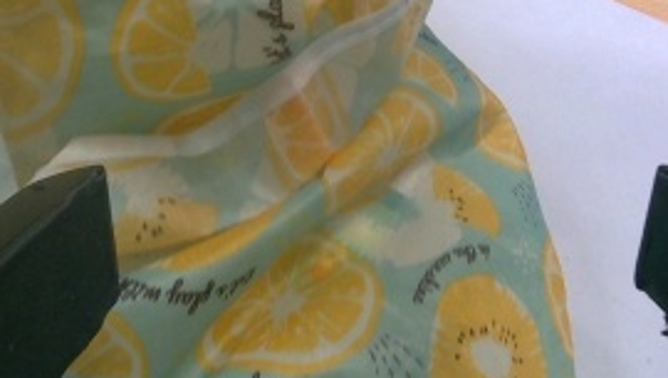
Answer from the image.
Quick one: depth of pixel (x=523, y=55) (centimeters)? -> 31.9 centimeters
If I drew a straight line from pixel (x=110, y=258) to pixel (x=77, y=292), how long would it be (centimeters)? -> 1.0 centimeters
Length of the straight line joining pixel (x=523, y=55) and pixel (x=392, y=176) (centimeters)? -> 19.2 centimeters
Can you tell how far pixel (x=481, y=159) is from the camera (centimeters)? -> 18.8 centimeters
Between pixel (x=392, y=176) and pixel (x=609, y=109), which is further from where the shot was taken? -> pixel (x=609, y=109)
